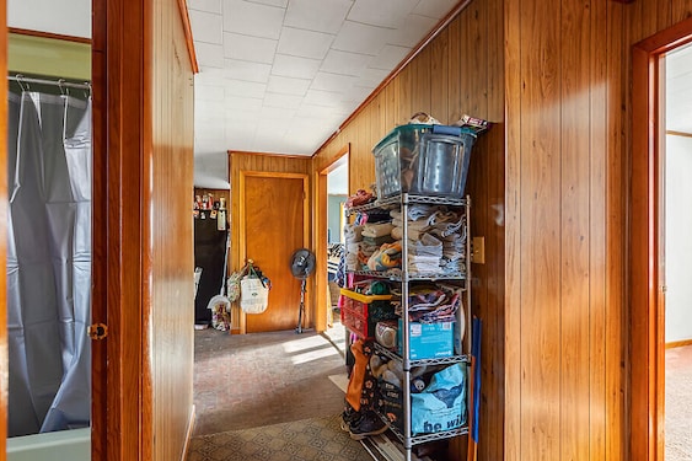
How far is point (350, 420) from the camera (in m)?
2.43
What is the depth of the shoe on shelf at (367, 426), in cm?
231.8
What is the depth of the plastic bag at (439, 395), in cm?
179.9
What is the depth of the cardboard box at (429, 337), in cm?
180.0
